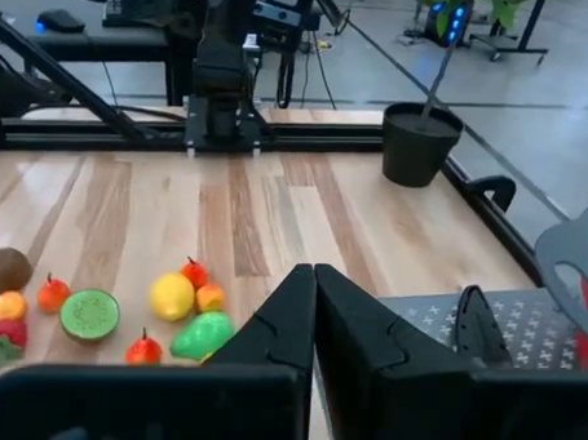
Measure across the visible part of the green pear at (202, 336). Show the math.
True size ~ 5.5 cm
Edges: (182, 357), (225, 314)
Size in the image = sqrt((225 - 182)**2 + (357 - 314)**2) = 61 px
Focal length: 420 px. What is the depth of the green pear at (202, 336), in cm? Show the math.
Depth = focal length * true size / size in the image = 420 * 5.5 / 61 = 37.9 cm
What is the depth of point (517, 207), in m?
2.24
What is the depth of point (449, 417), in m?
0.04
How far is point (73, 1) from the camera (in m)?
1.11
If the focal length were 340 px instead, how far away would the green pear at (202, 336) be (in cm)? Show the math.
Depth = focal length * true size / size in the image = 340 * 5.5 / 61 = 30.7 cm
